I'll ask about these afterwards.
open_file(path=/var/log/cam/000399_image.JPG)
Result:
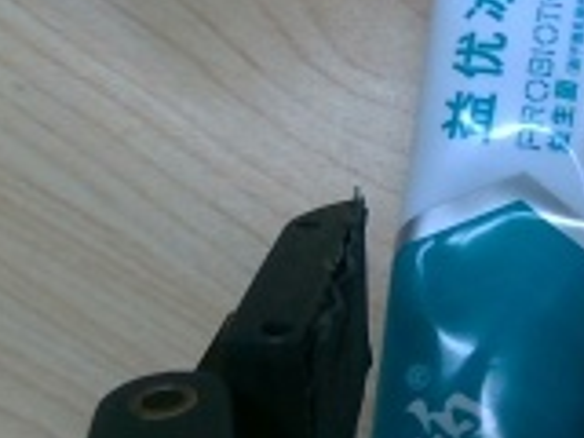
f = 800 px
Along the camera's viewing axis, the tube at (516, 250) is 11 centimetres out.
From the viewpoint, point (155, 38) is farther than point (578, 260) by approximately 4 centimetres.
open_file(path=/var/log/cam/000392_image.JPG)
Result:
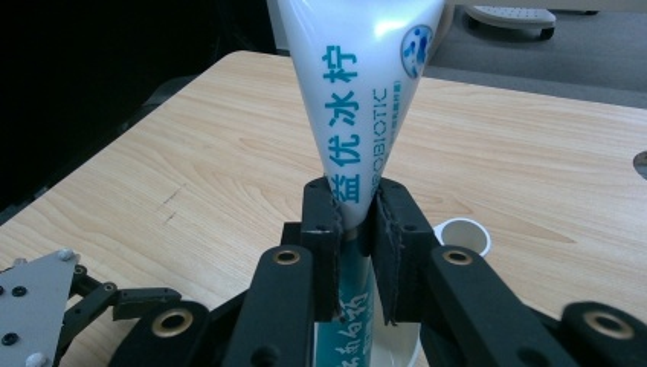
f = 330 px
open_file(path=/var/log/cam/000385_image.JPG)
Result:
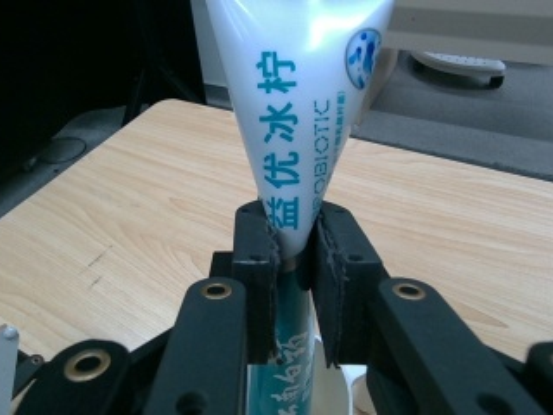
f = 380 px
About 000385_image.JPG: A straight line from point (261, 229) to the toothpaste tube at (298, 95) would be 3 centimetres long.
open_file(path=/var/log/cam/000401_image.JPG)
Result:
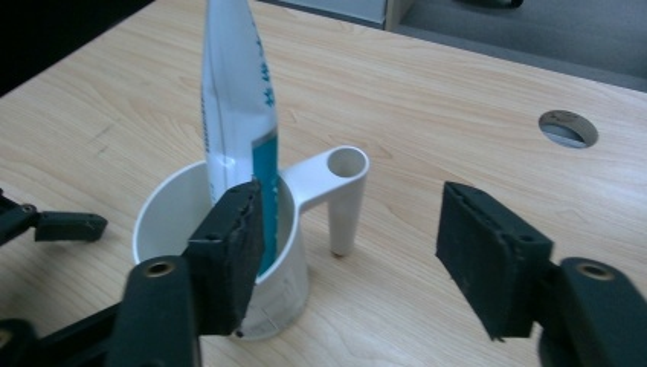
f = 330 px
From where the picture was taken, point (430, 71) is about 36 centimetres away.
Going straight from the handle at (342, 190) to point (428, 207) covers 13 centimetres.
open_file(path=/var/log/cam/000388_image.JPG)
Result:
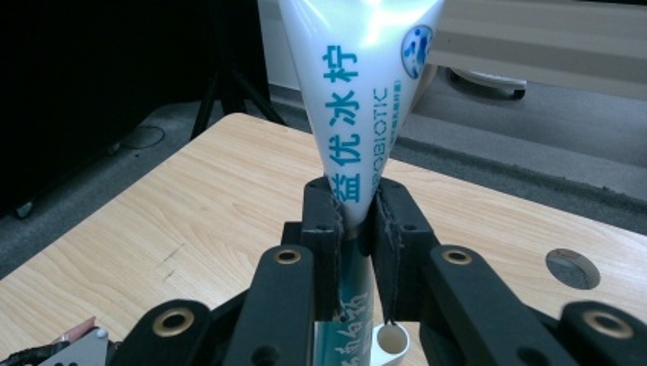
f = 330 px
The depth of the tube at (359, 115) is 7 centimetres.
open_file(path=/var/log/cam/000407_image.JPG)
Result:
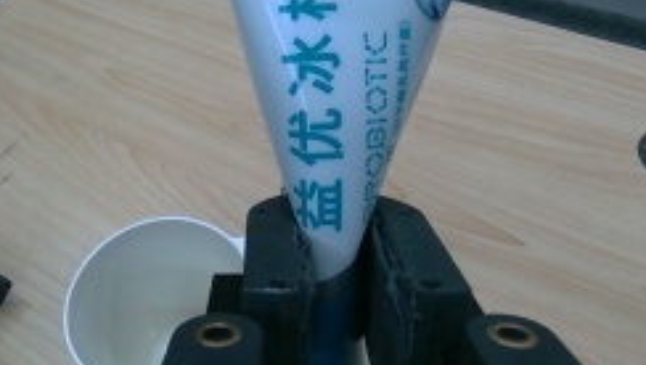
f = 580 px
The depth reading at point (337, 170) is 8 centimetres.
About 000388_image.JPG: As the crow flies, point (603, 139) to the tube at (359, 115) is 177 centimetres.
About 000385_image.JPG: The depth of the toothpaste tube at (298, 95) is 7 centimetres.
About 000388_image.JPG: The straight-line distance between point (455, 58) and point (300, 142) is 98 centimetres.
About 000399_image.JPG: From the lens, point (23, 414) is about 15 centimetres away.
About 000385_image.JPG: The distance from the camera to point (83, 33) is 138 centimetres.
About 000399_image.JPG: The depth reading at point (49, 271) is 15 centimetres.
